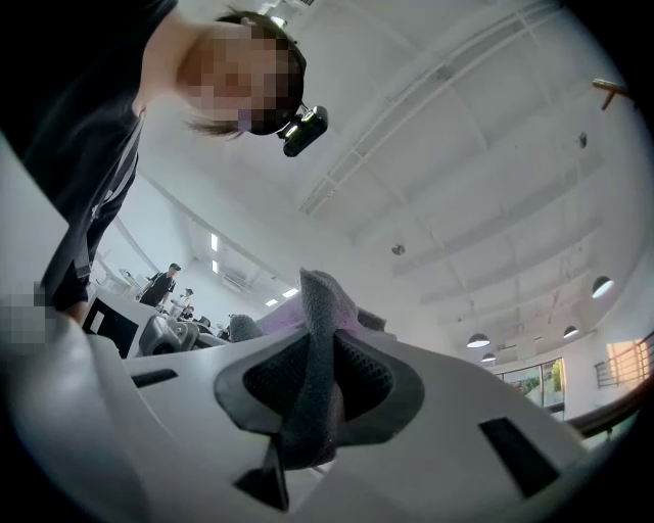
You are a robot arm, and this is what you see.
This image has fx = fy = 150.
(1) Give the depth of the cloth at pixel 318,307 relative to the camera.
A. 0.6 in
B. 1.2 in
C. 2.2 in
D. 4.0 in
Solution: D
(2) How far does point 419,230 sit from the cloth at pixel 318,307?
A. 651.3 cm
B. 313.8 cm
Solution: B
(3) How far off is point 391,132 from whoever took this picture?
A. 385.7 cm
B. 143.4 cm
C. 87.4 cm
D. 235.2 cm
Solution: B
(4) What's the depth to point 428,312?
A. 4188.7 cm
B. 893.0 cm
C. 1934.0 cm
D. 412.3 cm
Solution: D
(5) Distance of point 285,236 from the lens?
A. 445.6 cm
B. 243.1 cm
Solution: B
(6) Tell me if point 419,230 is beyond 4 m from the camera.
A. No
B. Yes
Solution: A
